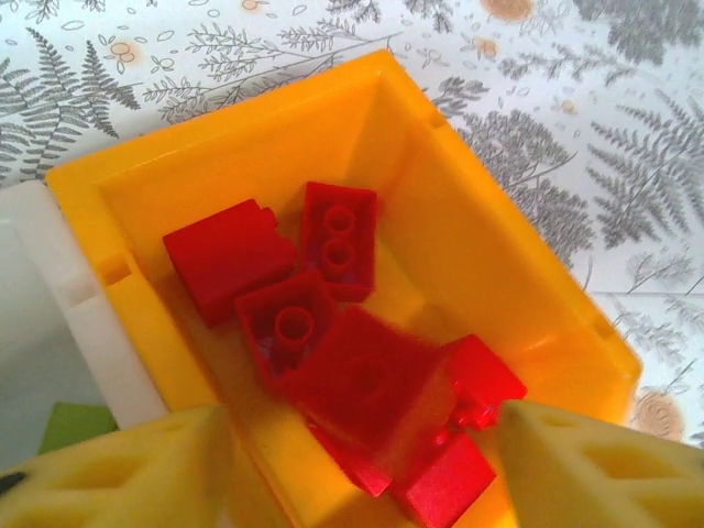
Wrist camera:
Operator: How should I move — left/right, up/down — so the gripper aims at the red lego at pixel (231, 253) (cm)? Use a full sentence.
Robot: To aim the arm at the red lego at pixel (231, 253), jog it 4.9 centimeters to the left and 0.6 centimeters up.
Operator: if the hand moves 3.2 centimeters straight ahead, does it still fall short of the red lego at pixel (231, 253)
True or false?
Robot: true
Operator: quick check: the green brick left or right of the tool tip
Use a full sentence.
Robot: From the hand's current position, the green brick is to the left.
